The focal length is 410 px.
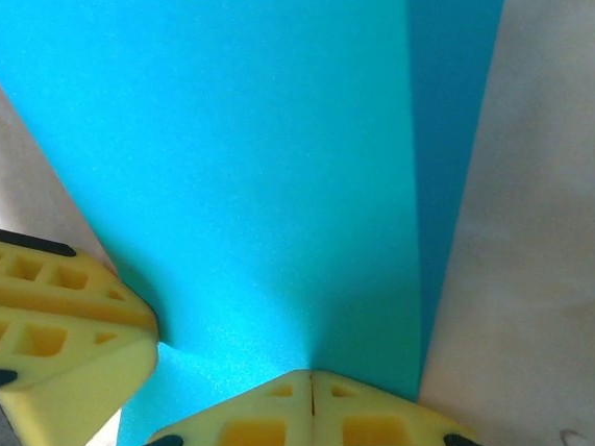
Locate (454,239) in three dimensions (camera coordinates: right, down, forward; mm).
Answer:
(24, 2, 61)

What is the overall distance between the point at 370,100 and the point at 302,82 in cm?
1.3

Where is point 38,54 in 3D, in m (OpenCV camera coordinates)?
(-0.071, -0.046, 0.115)

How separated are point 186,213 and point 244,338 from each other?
34mm

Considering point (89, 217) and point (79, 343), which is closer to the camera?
point (79, 343)

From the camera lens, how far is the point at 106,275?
0.130 metres

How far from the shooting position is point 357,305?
0.077 metres

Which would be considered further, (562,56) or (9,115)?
(9,115)

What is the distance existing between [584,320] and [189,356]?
0.103 m

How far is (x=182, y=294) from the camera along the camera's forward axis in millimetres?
113

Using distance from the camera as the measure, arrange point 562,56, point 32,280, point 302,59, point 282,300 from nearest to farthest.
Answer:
point 562,56, point 302,59, point 282,300, point 32,280

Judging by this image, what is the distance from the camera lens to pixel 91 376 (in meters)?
0.103

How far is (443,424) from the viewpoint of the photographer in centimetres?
6.5

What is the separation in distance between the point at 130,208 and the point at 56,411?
0.174ft

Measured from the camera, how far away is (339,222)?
0.241 feet

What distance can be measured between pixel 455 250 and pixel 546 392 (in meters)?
0.025

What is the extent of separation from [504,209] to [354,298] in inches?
1.26

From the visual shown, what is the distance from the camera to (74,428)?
0.340 feet

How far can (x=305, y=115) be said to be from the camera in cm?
7.0

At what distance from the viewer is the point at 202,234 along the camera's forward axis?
99 millimetres

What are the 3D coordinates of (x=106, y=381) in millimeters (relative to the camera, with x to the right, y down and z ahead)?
(-50, 42, 108)

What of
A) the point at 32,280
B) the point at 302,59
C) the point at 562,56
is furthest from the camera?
the point at 32,280

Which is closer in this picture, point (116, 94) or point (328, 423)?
point (328, 423)
